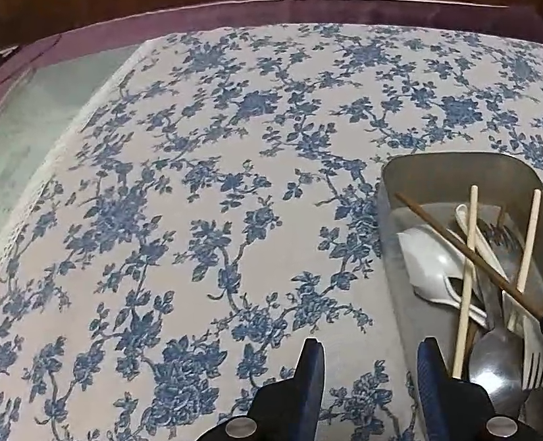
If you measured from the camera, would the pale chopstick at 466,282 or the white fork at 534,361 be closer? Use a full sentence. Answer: Of the pale chopstick at 466,282 and the white fork at 534,361, the lower depth value goes to the white fork.
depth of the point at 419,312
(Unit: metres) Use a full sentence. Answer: The estimated depth of the point at 419,312 from the camera is 0.25 m.
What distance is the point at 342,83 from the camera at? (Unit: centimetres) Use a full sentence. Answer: The point at 342,83 lies at roughly 47 cm from the camera.
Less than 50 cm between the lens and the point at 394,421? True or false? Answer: True.
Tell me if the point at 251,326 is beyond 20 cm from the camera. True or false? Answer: True.
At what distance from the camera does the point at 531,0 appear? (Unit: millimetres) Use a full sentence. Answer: Along the camera's viewing axis, the point at 531,0 is 978 mm out.
